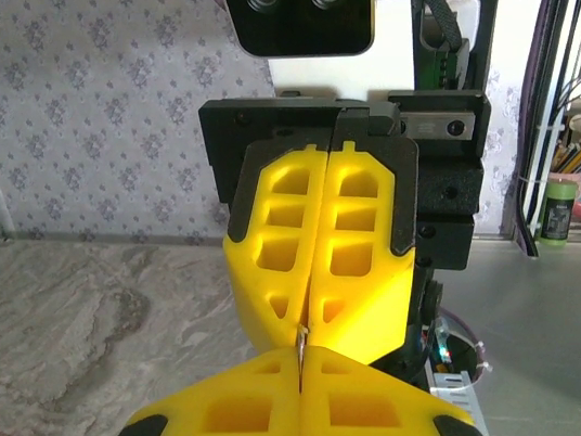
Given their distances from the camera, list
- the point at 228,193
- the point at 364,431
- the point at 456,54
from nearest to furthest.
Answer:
the point at 364,431
the point at 228,193
the point at 456,54

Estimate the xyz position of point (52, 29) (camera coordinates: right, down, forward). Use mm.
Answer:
(-403, -318, 710)

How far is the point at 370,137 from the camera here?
0.420 feet

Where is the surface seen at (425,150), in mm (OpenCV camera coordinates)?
(49, -25, 155)

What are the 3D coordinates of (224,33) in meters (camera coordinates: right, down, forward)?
(-0.106, -0.299, 0.682)

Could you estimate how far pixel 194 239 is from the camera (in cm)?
85.7

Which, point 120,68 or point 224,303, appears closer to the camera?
point 224,303

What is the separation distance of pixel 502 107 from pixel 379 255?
2.226 feet

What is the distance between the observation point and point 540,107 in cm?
63.7

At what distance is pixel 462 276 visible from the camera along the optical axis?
2.158 feet

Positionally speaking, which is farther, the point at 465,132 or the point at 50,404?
the point at 50,404

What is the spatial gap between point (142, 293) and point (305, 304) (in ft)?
1.942

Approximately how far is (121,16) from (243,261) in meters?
0.722

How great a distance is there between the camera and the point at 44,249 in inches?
30.32

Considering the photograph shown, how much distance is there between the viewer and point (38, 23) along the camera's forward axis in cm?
70.7

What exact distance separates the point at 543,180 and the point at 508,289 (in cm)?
19.7

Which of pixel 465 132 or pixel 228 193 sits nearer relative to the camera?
pixel 465 132

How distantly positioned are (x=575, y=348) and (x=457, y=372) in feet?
0.511

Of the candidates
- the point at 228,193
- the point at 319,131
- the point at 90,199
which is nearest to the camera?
the point at 319,131

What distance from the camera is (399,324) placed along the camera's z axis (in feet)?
0.369

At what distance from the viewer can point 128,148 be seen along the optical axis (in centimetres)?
78.9

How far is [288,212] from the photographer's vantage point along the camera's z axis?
0.391ft

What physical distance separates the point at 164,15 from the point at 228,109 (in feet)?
2.078
